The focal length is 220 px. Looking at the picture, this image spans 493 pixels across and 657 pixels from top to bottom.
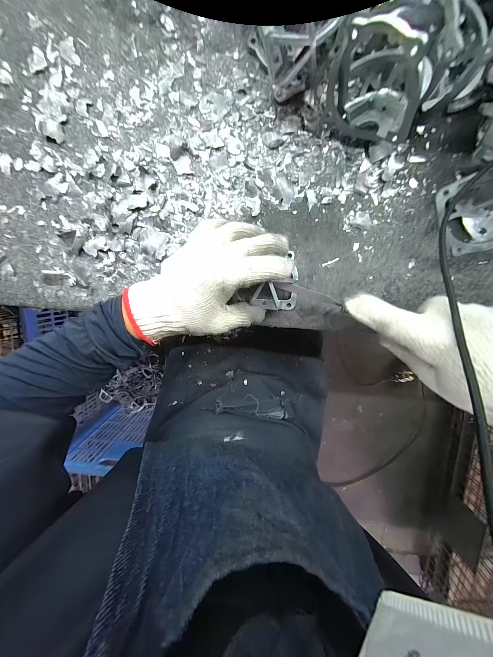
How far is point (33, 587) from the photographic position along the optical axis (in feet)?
0.36

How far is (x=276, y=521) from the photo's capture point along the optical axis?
134mm

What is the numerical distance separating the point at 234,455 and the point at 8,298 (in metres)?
0.38

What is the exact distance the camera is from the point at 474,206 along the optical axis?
253 millimetres

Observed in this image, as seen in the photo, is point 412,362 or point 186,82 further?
point 186,82

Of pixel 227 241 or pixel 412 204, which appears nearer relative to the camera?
pixel 227 241

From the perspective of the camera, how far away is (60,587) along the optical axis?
4.48 inches

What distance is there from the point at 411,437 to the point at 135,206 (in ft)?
5.80

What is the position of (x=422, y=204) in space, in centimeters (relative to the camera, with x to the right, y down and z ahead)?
(21.2, -14.9, 26.4)

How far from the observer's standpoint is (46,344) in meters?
0.23

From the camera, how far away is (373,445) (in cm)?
119.8

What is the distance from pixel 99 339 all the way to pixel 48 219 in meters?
0.20

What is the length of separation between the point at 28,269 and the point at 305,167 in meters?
0.39

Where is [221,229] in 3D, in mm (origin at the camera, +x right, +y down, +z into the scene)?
(-27, -109, 244)

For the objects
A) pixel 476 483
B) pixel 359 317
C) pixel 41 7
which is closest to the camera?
pixel 359 317

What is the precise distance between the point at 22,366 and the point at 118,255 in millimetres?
161

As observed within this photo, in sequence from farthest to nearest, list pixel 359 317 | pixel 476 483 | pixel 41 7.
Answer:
pixel 476 483, pixel 41 7, pixel 359 317

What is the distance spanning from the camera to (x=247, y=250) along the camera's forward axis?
0.777 feet

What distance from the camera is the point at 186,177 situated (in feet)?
0.89

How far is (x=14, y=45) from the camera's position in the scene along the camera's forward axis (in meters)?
0.25

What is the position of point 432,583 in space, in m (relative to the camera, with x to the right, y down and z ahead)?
(1.010, 1.384, 1.194)

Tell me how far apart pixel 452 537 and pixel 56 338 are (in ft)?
5.97
